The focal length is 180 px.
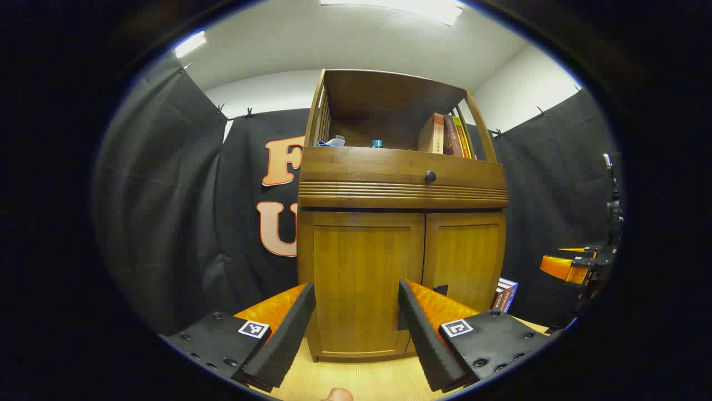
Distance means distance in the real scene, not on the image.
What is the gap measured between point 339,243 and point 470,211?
1.085ft

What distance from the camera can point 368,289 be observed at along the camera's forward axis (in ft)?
1.174

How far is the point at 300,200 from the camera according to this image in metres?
0.353

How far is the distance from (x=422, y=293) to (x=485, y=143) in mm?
611

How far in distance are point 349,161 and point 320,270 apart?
10.88 inches

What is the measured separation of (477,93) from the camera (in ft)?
4.180

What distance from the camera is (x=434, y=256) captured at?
373mm

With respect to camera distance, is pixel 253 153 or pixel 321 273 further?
pixel 253 153

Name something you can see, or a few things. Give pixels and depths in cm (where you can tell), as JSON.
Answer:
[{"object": "wooden shoe cabinet", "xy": [400, 189], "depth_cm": 36.9}, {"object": "round knob", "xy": [430, 176], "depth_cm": 36.4}, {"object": "wooden floor", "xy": [361, 381]}]

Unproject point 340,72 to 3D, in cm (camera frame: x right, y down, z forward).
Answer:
(-6.1, -58.1, 52.0)

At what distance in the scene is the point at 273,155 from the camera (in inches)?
35.44

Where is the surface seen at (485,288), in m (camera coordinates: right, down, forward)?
(0.390, 0.293, 0.369)

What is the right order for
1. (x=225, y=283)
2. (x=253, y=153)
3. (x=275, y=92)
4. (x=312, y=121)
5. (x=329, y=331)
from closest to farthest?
(x=329, y=331) < (x=312, y=121) < (x=225, y=283) < (x=253, y=153) < (x=275, y=92)

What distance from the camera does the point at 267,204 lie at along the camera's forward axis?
2.840 ft

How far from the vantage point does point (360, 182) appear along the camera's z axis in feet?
1.204

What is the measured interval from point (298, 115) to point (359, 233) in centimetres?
101.8

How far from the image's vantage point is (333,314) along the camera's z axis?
345 millimetres

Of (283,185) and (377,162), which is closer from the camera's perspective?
(377,162)
